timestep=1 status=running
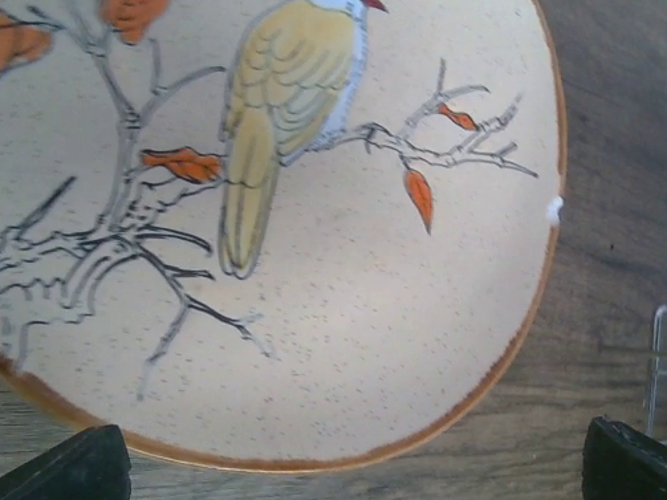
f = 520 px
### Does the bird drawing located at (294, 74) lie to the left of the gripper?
Yes.

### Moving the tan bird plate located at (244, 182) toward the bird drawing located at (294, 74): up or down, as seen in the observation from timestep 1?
Up.

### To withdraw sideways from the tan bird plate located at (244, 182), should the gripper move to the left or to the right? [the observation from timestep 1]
Right.

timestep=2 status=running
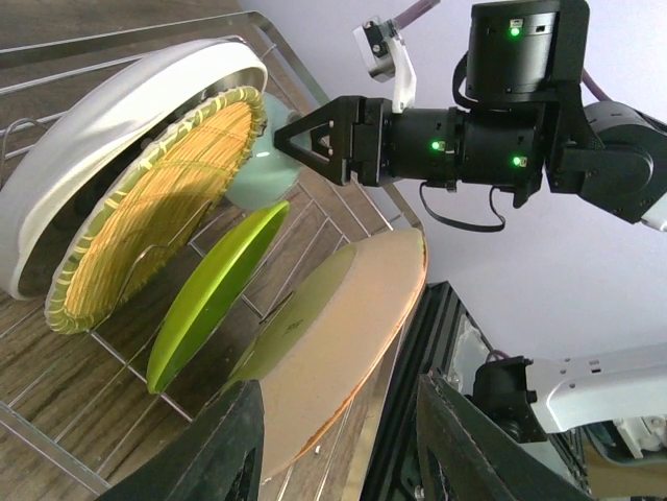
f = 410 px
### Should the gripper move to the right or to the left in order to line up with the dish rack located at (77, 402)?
Left.

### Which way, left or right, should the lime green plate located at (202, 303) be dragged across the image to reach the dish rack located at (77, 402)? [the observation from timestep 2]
Left.

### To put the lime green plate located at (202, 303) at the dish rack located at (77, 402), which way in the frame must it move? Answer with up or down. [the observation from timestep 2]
Down.

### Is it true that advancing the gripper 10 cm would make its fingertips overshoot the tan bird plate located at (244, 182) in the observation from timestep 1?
Yes.

